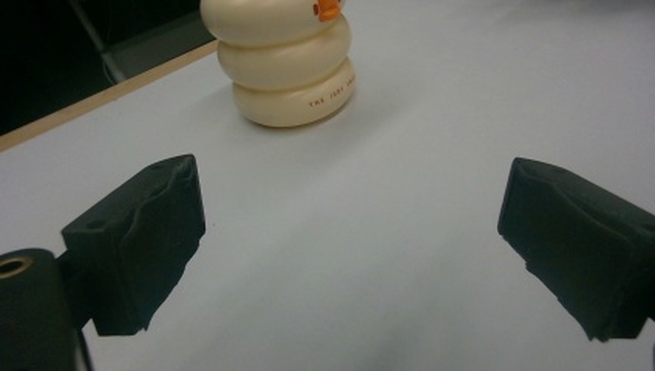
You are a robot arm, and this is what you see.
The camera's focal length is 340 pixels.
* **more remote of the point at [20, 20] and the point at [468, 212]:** the point at [20, 20]
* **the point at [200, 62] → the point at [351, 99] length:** 223 millimeters
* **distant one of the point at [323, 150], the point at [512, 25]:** the point at [512, 25]
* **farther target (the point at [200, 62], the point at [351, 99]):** the point at [200, 62]
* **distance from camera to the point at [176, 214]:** 80 millimeters
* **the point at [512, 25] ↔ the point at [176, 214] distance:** 384 millimeters
